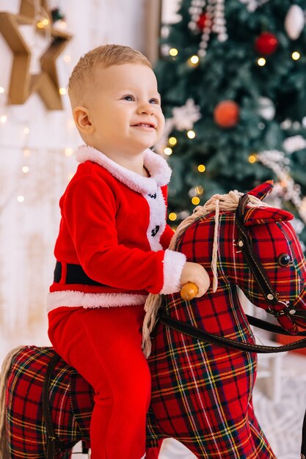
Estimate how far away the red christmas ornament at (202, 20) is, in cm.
261.7
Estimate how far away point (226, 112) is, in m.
2.545
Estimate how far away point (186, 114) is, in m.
2.932
